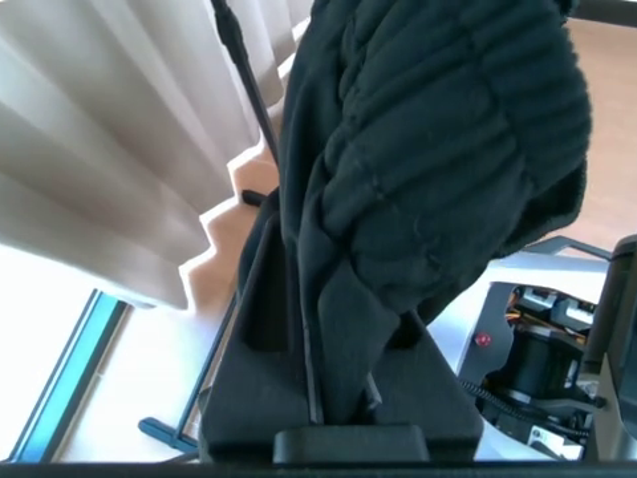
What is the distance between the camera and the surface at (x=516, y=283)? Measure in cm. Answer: 98.2 cm
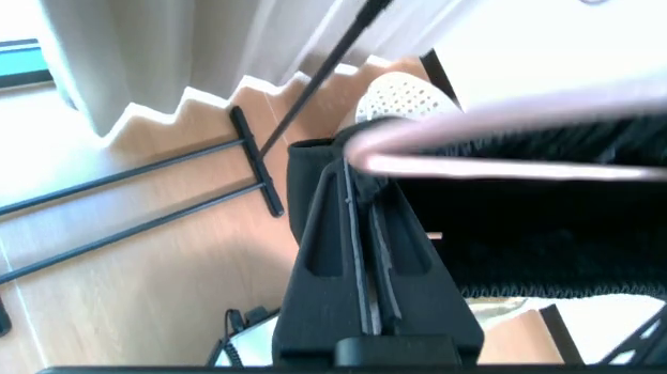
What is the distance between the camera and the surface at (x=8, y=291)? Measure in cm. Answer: 81.6 cm
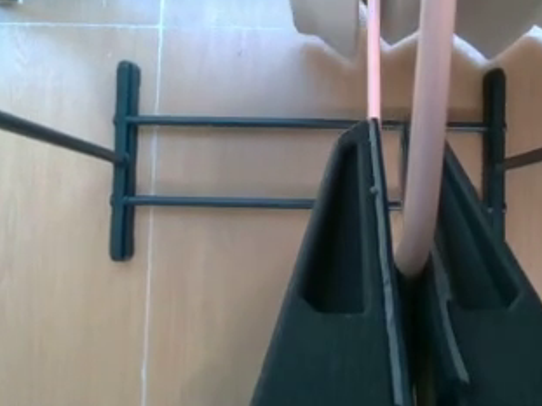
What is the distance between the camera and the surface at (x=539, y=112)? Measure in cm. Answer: 108.3 cm
